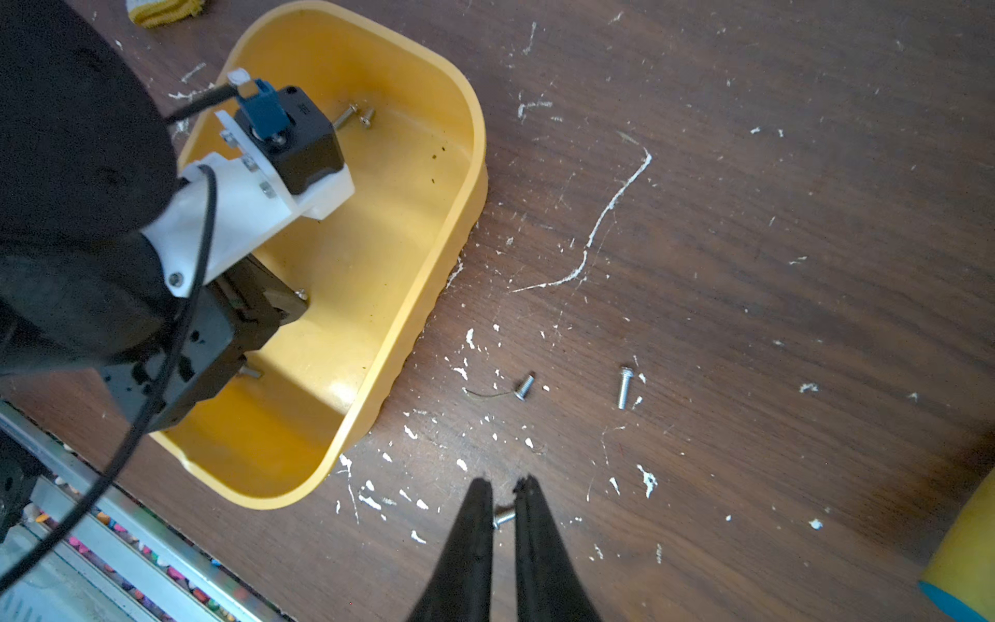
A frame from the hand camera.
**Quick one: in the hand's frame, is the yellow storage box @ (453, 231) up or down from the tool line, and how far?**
Up by 3.8 centimeters.

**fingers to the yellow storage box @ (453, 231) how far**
12.7 centimeters.

